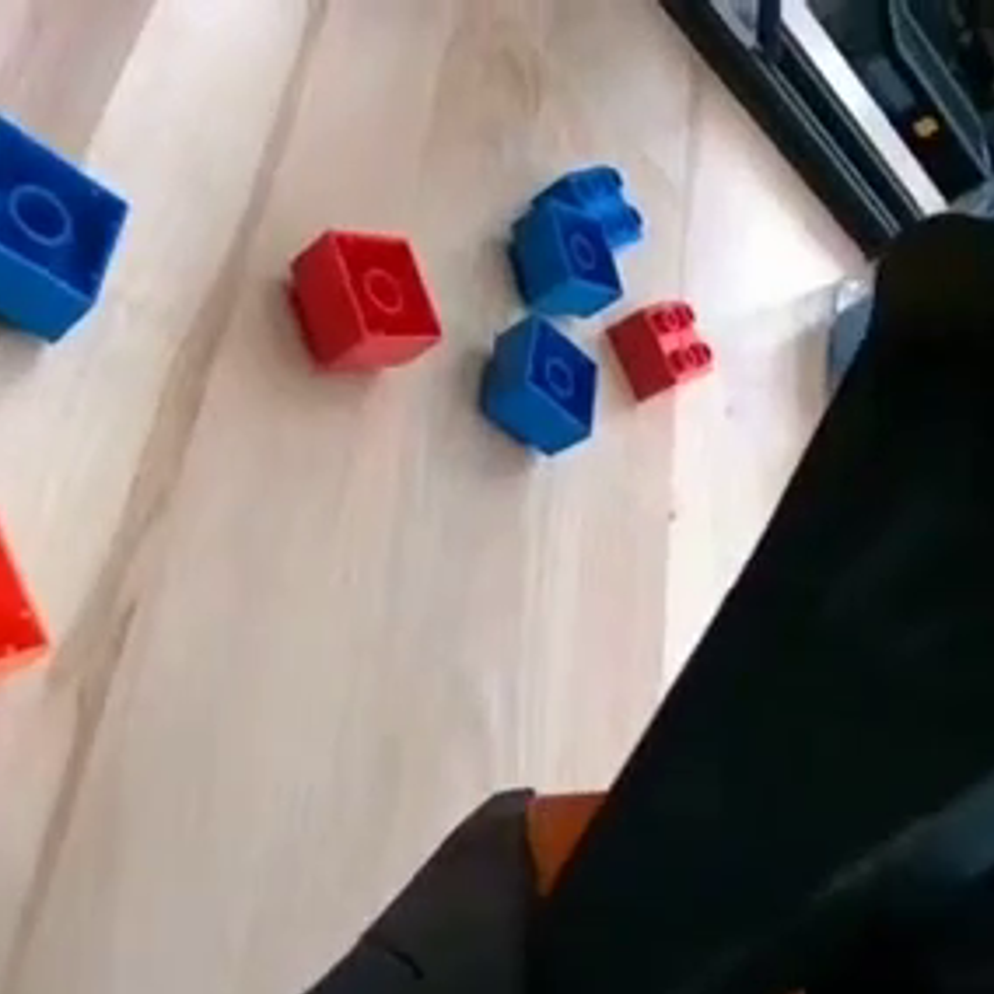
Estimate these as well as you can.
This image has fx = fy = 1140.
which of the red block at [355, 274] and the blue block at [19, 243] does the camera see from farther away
The red block is further away.
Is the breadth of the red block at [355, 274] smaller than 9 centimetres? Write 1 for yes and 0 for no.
1
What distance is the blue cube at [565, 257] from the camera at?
About 39.4 centimetres.
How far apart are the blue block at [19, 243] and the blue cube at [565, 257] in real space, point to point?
About 20.1 centimetres apart.
